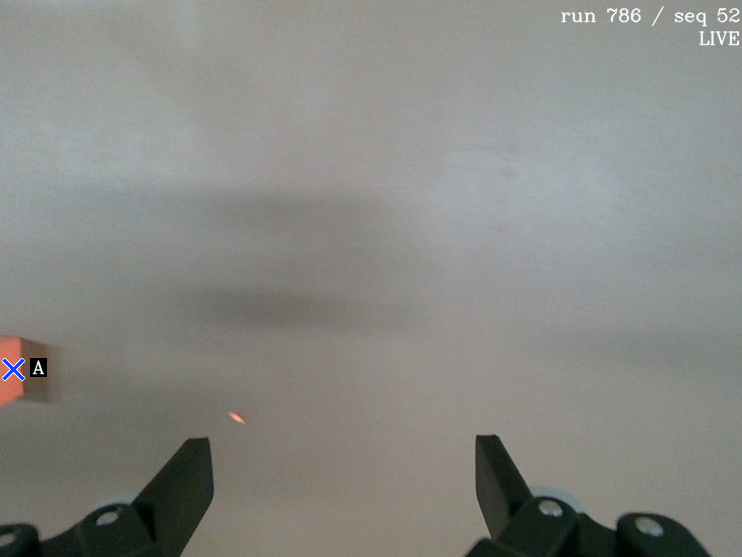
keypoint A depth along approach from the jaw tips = 11 inches
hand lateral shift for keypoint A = Left: 14 inches
